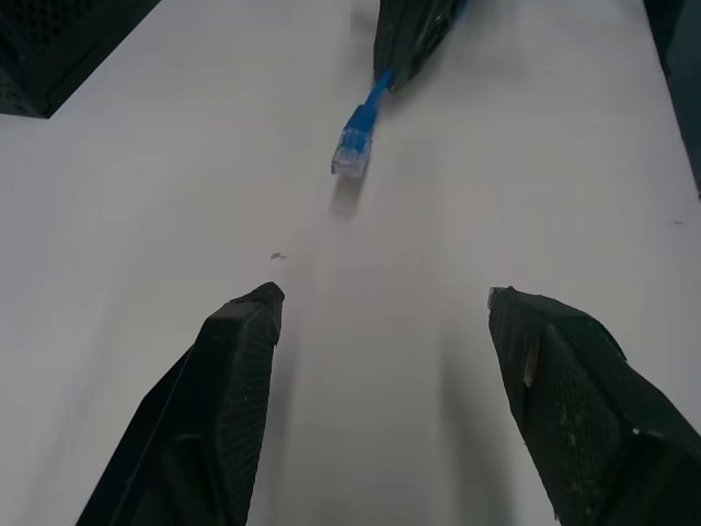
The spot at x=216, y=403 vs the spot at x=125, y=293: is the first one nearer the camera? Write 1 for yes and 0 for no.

1

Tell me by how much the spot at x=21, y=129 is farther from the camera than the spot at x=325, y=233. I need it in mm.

74

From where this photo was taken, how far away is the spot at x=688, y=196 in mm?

174

